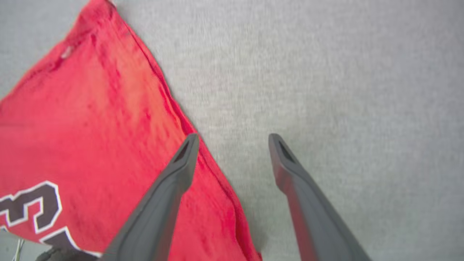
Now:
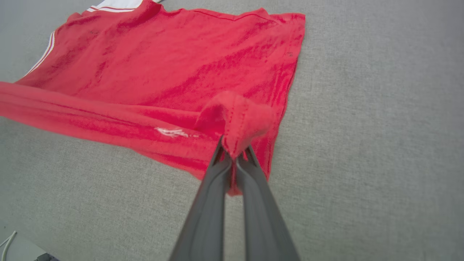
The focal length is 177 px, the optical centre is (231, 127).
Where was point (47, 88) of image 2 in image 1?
out of view
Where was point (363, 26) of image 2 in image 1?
out of view
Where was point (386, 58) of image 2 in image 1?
out of view
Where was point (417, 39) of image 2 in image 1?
out of view
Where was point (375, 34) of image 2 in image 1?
out of view
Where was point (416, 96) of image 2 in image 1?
out of view
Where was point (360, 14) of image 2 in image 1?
out of view
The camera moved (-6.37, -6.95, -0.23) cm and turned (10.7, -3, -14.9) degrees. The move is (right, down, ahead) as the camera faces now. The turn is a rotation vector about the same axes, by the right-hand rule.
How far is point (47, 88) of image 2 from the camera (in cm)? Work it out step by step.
Match in image 1: out of view, so can't triangulate
Depth by eye ~ 24.8 cm
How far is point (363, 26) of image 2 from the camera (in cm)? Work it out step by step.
Match in image 1: out of view, so can't triangulate
Depth by eye ~ 23.3 cm
